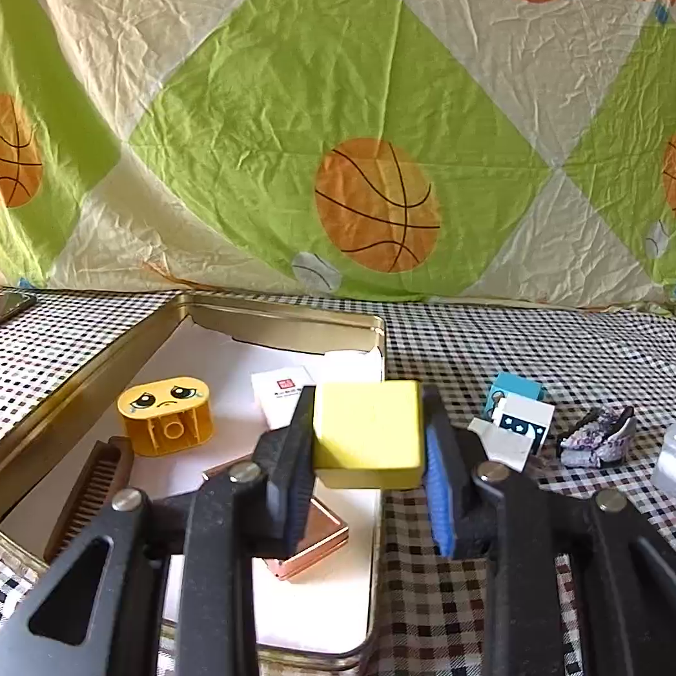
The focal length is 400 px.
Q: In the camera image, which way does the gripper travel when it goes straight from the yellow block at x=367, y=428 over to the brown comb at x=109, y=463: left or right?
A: left
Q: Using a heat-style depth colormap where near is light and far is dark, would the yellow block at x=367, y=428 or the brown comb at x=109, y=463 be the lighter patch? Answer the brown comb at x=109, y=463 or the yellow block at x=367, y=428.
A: the yellow block
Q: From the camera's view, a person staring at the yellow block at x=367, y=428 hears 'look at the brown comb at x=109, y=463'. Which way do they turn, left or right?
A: left
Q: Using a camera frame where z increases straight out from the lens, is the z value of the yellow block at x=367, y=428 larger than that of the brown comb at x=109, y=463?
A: no
